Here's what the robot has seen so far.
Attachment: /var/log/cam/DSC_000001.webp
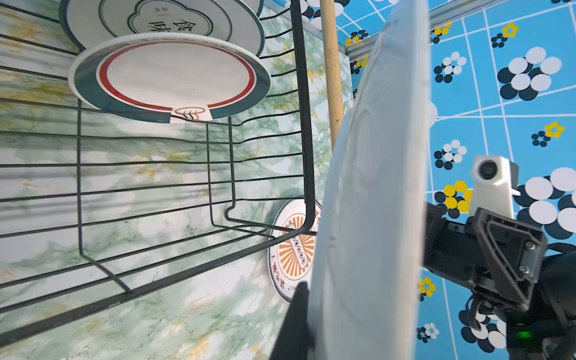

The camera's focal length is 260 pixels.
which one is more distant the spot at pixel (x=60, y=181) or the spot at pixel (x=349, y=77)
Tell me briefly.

The spot at pixel (x=349, y=77).

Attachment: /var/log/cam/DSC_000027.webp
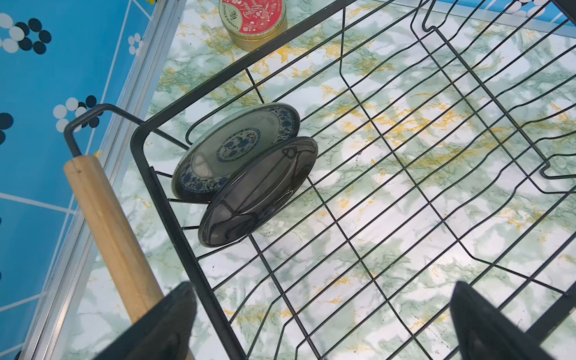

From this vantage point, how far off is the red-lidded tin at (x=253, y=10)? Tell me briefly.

Maybe 37.1 centimetres.

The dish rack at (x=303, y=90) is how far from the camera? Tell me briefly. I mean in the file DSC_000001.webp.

Roughly 32.8 centimetres.

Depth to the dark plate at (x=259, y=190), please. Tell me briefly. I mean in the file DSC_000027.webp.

Maybe 30.2 centimetres.

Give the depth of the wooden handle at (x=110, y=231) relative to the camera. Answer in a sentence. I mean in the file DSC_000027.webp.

Its depth is about 18.2 centimetres.

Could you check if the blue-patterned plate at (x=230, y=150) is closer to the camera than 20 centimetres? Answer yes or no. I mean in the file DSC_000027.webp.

no

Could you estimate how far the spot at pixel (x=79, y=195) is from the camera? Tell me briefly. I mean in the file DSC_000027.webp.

Looks like 18.7 centimetres.

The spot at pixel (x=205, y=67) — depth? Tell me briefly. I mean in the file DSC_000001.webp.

About 26.8 centimetres from the camera.

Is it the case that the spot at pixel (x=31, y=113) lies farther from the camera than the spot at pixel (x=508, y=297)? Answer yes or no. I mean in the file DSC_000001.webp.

yes

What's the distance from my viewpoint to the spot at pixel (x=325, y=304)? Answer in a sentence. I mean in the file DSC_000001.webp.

The camera is 7.3 centimetres from the spot at pixel (x=325, y=304).

